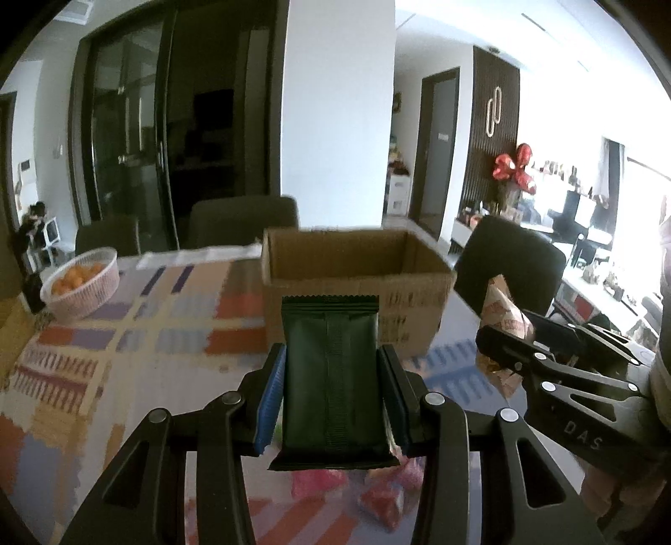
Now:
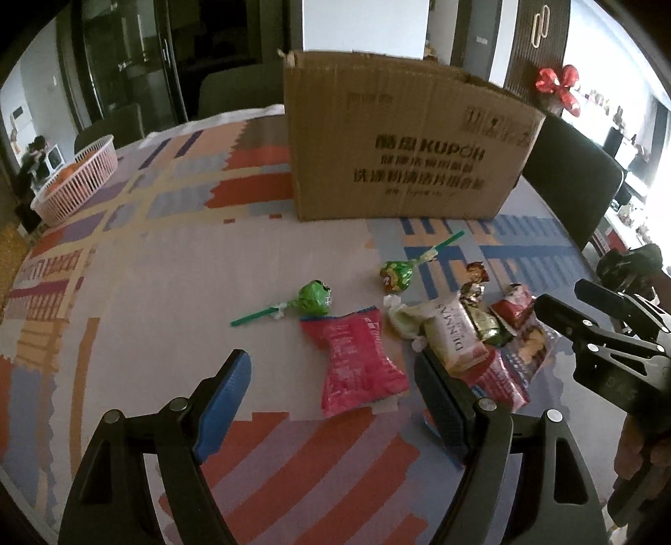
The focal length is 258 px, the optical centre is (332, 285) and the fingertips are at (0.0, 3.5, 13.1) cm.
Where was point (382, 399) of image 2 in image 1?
[332, 489]
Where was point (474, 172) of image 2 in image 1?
[400, 332]
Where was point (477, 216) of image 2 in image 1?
[410, 356]
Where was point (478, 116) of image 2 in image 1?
[397, 297]
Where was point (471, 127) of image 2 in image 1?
[393, 304]
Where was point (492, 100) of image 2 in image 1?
[407, 284]
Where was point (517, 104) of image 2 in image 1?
[428, 280]
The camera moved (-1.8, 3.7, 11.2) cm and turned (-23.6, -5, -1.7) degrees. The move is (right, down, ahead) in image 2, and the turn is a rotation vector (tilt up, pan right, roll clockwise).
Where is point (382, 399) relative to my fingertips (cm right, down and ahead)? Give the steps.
Same point in image 1: (332, 489)
Lens distortion: too large to triangulate
Depth by eye: about 14.5 cm
Right of the camera: about 3.1 cm
Down from the camera: about 7.0 cm
From the fingertips = (right, down, depth) - fingertips = (3.1, 7.0, 14.5) - (0.0, 3.5, 13.1) = (3.1, 3.5, 1.4) cm
Between the fingers? no
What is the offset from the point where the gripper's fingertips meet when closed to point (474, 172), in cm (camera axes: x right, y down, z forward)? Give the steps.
Same point in image 1: (400, 332)
Lens distortion: too large to triangulate
Depth by eye: about 20.1 cm
Right of the camera: about 13.5 cm
Down from the camera: about -10.7 cm
From the fingertips = (right, down, depth) - fingertips = (13.5, -10.7, 20.1) - (0.0, 3.5, 13.1) = (13.5, -14.2, 7.0) cm
Between the fingers? no
